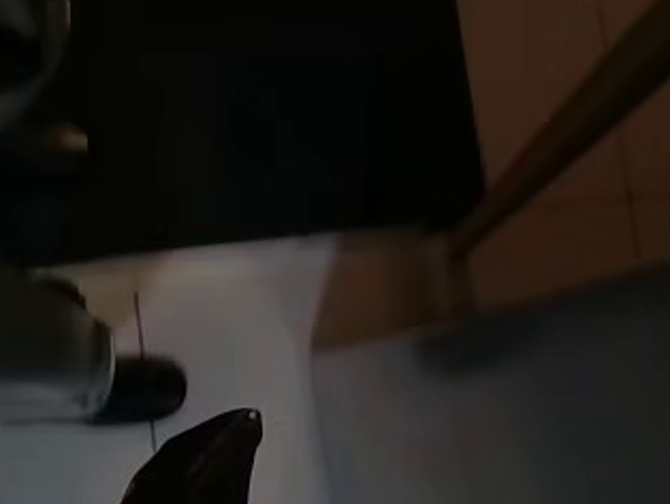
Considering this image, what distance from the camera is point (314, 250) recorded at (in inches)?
29.26

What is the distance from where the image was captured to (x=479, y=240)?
69.0 cm

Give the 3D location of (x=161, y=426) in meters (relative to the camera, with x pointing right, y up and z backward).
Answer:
(-0.139, -0.141, -0.710)

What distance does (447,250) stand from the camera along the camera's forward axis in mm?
758

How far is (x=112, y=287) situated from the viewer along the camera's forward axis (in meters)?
0.71

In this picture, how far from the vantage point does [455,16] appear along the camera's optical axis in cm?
78.9

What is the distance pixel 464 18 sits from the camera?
79.7cm

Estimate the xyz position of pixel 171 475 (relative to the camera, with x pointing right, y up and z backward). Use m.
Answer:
(-0.017, -0.023, -0.090)

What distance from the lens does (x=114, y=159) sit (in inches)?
28.17

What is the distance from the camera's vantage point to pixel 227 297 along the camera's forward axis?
0.71 metres

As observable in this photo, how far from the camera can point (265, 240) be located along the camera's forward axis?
29.15 inches

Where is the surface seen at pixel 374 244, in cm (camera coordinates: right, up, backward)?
(3.6, 0.7, -75.3)
